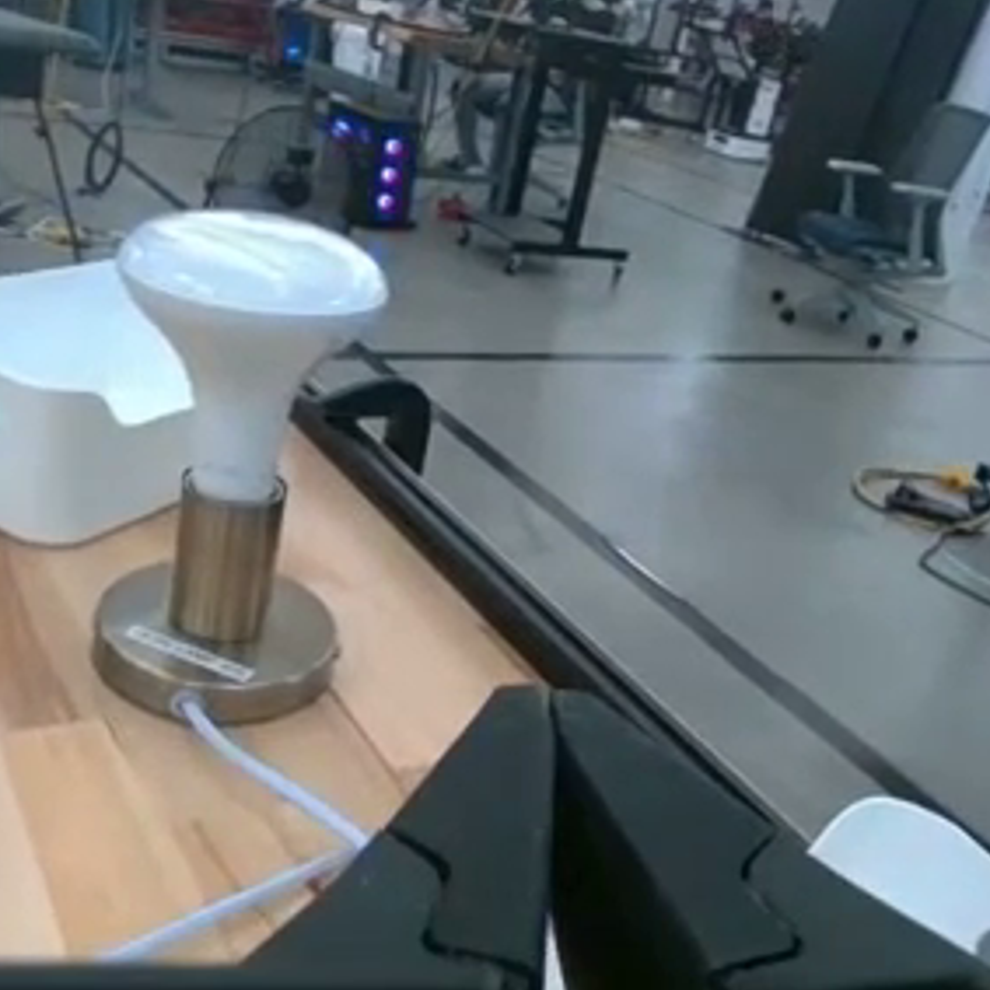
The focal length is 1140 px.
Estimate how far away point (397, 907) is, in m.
0.063
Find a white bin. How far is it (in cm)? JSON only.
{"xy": [36, 400], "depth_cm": 48.2}
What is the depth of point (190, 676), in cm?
42.6
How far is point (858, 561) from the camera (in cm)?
289.1
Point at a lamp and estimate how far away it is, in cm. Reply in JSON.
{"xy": [264, 292], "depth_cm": 37.1}
